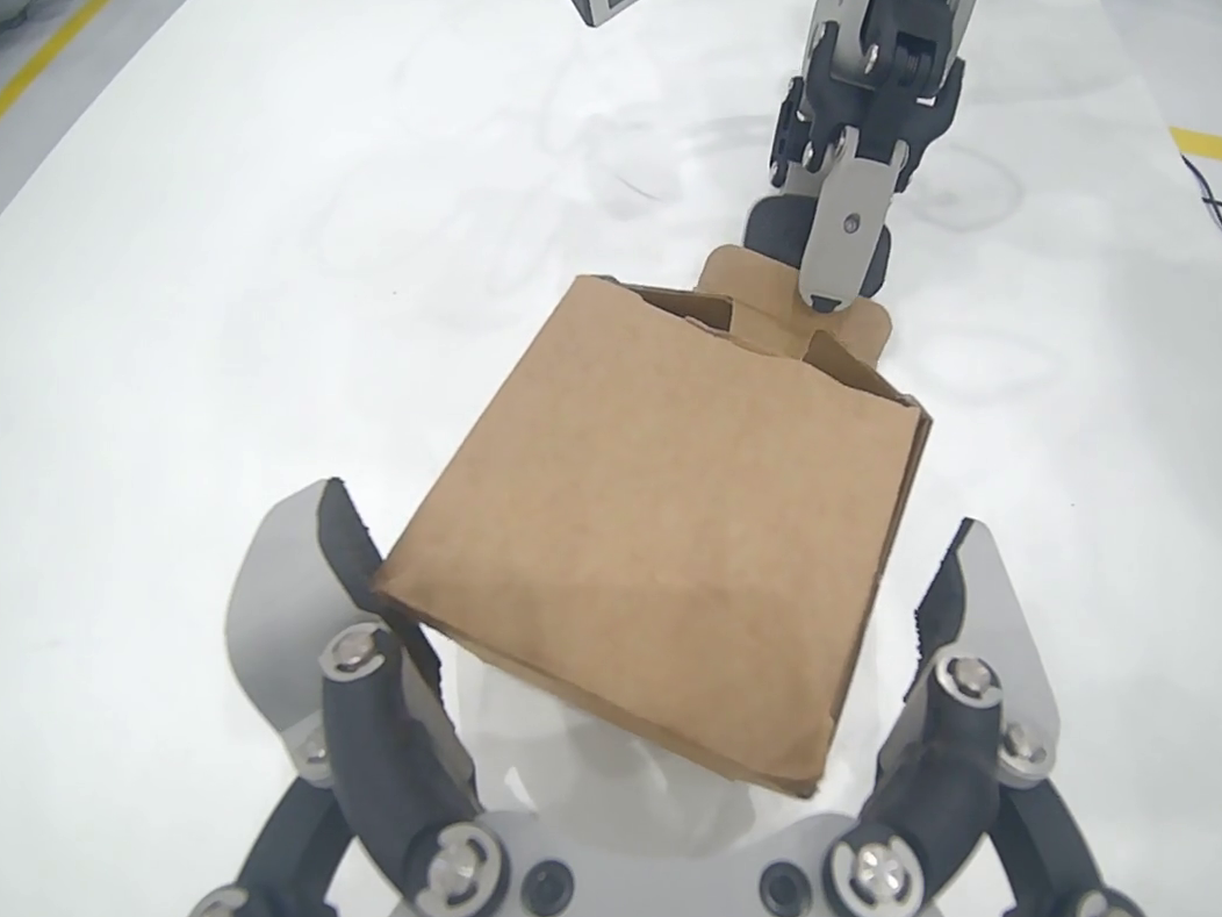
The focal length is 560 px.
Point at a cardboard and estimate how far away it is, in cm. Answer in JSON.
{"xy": [663, 524], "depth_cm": 9.7}
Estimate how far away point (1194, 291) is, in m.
0.25
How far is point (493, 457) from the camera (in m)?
0.10
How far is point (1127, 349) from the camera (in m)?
0.23
